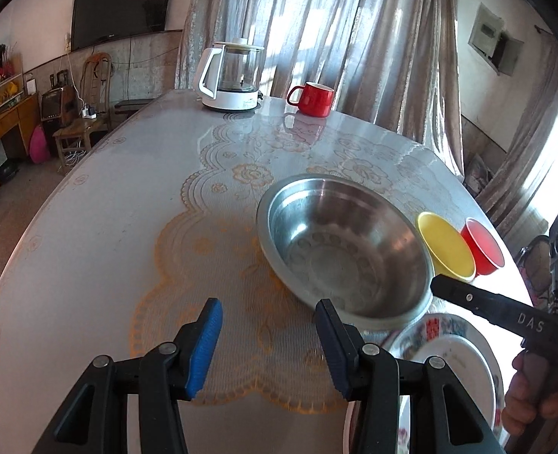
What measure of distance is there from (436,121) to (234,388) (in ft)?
6.579

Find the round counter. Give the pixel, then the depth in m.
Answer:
(118, 212), 0.218 m

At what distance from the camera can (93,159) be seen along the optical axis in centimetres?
27.9

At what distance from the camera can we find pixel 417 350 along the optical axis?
0.474 feet

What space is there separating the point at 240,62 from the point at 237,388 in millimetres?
553

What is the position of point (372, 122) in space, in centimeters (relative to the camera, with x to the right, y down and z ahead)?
(70.9, -78.9, 153.5)

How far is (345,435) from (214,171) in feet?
1.056

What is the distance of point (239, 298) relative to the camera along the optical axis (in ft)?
0.609

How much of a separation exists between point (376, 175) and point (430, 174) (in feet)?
0.857

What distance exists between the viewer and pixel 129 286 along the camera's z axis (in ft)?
0.546

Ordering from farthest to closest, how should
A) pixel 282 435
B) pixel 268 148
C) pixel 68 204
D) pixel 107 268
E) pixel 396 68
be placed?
pixel 396 68 > pixel 268 148 > pixel 68 204 > pixel 107 268 > pixel 282 435

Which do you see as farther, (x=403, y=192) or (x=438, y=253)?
(x=403, y=192)

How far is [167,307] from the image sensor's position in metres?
0.164

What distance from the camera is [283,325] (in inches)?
6.97

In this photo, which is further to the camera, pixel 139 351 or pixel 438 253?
pixel 438 253

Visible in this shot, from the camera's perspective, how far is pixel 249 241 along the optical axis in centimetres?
23.1

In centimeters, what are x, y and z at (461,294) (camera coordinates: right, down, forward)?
(13.7, 4.7, 12.9)

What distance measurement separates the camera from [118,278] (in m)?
0.168
